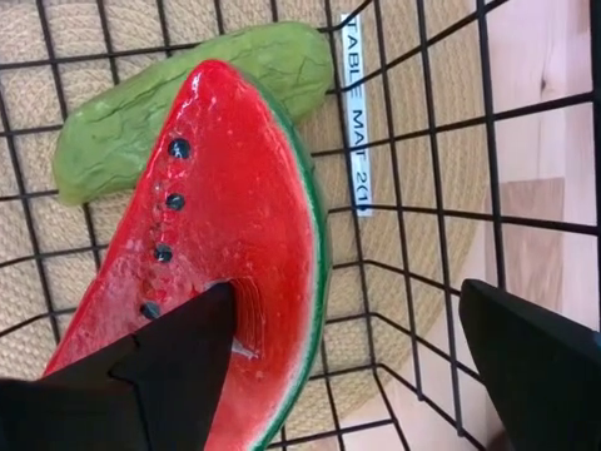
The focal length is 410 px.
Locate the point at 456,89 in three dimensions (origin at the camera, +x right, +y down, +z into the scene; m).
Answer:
(0.079, -0.069, 0.203)

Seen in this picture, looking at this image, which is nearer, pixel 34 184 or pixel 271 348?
pixel 271 348

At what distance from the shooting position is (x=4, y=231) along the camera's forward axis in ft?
0.63

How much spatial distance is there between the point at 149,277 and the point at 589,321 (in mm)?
241

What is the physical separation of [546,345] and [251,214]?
7.0 cm

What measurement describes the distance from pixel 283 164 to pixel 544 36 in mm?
184

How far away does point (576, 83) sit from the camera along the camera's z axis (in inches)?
8.18

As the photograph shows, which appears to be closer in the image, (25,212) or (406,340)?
(25,212)

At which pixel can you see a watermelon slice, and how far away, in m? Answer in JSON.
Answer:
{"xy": [233, 214], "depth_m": 0.105}

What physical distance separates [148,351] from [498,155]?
0.20 meters

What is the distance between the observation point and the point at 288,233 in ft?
0.33

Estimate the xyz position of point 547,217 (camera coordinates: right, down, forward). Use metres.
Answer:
(0.135, -0.004, 0.216)

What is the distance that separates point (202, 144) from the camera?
0.345 ft

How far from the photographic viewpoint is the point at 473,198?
210 mm

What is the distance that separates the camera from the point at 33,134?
0.19m

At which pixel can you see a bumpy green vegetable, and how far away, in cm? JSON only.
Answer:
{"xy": [137, 124], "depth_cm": 15.2}

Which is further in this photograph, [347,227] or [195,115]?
[347,227]

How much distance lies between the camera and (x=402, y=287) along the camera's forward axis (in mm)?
213

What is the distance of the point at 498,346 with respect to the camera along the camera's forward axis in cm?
8.6
